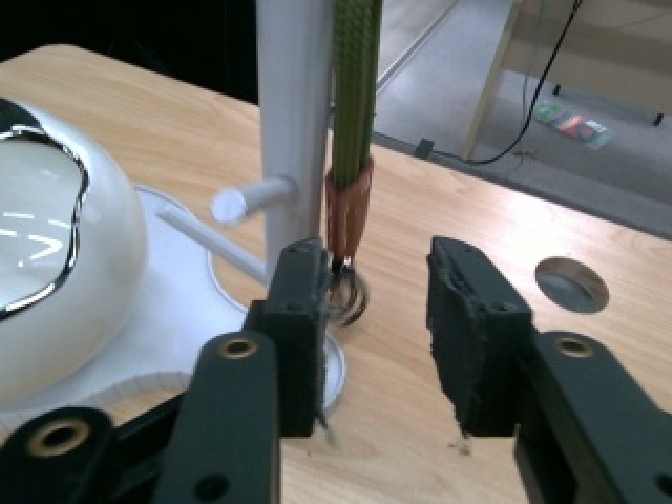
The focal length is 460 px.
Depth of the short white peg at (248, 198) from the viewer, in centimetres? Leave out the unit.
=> 9.5
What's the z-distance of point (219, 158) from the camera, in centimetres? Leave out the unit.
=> 37.4
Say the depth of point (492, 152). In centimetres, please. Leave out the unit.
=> 159.4
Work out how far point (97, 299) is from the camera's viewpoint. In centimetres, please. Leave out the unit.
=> 18.4
